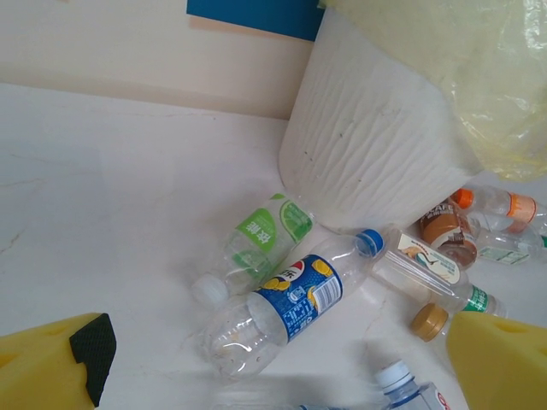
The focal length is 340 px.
the blue-label bottle seen at (x=282, y=312) sideways distance from gripper (cm; use signs: + is right): +0.5
forward reach from the fingertips to the blue-label bottle seen at (x=282, y=312) (cm): 15.0
